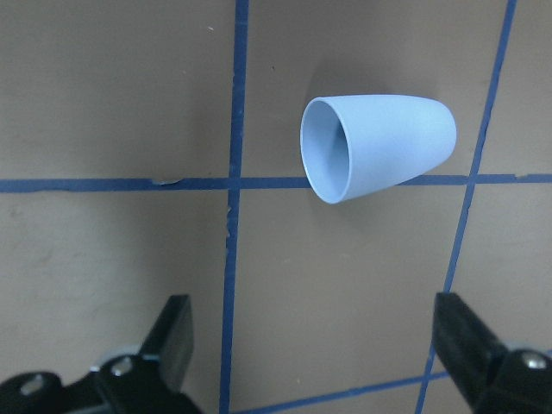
Question: What gripper opening do I need for the cup at pixel (x=365, y=142) (cm)?
Answer: about 6.8 centimeters

Question: What's the biggest dimension of the cup at pixel (x=365, y=142) (cm)?
Answer: about 11.9 centimeters

Question: Can you tell how far the cup at pixel (x=365, y=142) is from the camera (cm)?
Answer: about 27.1 centimeters

